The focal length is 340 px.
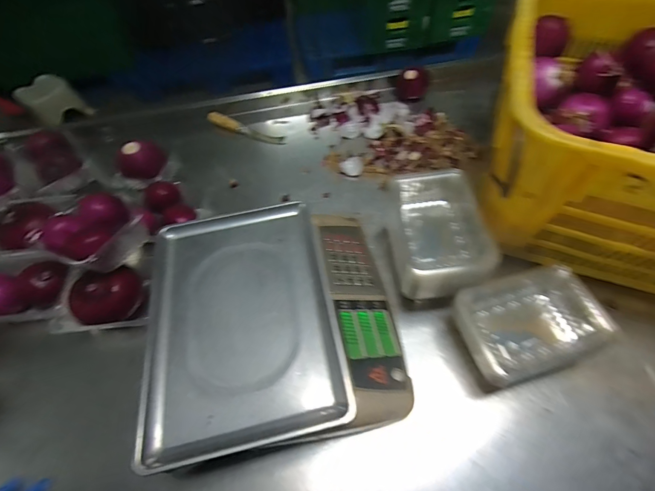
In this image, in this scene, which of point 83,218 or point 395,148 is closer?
point 83,218

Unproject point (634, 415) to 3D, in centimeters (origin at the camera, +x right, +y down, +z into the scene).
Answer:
(43.2, 23.9, 46.2)

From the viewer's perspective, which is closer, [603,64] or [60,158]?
[603,64]

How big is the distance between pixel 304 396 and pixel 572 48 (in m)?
0.811

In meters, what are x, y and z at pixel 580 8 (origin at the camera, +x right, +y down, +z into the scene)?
(0.457, -0.427, 0.572)

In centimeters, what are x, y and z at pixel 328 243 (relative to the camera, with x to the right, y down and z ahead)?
(0.4, -0.5, 57.5)

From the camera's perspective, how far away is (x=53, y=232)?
60.7 centimetres

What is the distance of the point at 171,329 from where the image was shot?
476mm

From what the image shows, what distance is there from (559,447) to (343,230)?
0.448 meters

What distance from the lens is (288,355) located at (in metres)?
0.450

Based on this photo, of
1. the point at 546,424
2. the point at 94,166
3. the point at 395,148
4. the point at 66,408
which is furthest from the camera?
the point at 94,166

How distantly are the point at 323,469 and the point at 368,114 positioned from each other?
2.451ft

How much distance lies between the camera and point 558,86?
1.714 ft

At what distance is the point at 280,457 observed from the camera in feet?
1.615

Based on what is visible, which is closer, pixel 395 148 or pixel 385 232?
pixel 385 232

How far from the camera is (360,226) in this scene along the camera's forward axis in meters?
0.653

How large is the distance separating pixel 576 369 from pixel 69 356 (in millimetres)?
866

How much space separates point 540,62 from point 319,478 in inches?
28.76

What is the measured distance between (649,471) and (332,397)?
1.392 ft

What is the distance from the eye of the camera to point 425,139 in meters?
0.773

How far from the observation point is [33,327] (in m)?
0.698

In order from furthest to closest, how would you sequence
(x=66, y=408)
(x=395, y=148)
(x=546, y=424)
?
(x=395, y=148) → (x=66, y=408) → (x=546, y=424)

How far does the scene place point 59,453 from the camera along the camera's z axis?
54.6 centimetres
